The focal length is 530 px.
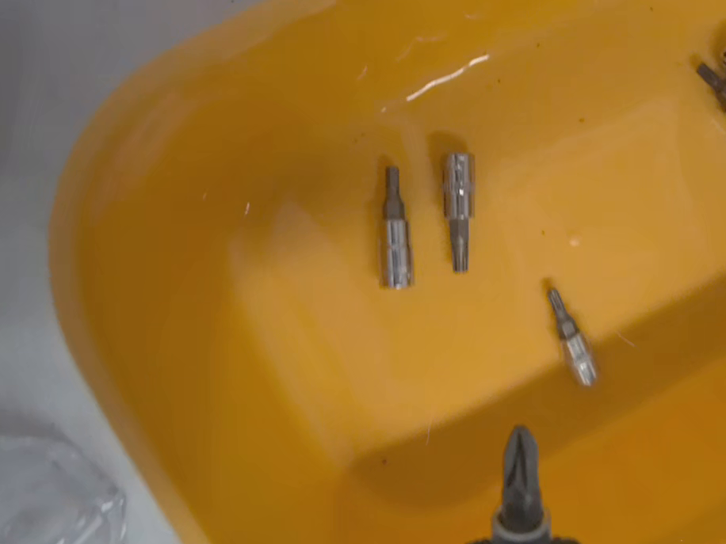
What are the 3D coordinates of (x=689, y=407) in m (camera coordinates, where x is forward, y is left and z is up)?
(0.174, -0.117, -0.046)

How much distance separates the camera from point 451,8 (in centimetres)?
15.1

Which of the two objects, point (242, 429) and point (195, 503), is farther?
point (242, 429)

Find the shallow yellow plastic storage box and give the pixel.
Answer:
[150, 321]

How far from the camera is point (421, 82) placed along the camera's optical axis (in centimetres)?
17.8

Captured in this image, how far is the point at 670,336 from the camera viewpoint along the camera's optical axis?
185 millimetres

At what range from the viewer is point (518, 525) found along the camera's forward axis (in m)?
0.086

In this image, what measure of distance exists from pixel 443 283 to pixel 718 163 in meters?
0.112

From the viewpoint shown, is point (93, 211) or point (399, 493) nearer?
point (93, 211)

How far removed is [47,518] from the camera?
0.202 meters

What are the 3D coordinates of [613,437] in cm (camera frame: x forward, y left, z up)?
(18.0, -9.0, -5.5)

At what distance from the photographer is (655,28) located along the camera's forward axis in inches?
6.69

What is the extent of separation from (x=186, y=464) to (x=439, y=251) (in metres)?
0.096

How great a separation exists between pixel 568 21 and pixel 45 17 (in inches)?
6.68

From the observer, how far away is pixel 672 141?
17.6 cm

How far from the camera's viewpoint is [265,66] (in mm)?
140

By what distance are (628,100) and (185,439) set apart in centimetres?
17.2

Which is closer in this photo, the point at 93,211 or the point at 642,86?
the point at 93,211
